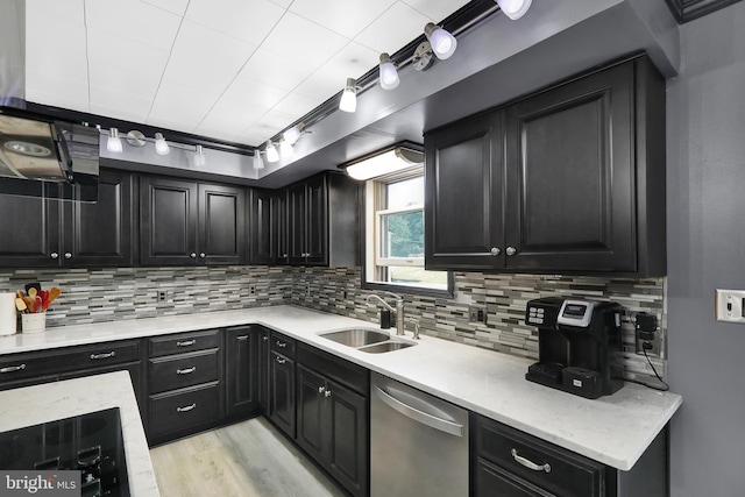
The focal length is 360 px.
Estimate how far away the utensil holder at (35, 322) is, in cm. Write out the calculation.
Edges: (21, 322), (45, 322)
Physical span ≈ 17.9 cm
Apparent span = 45 − 21 = 24 px
Distance from the camera = focal length × physical span / apparent span = 360 × 17.9 / 24 = 268.5 cm
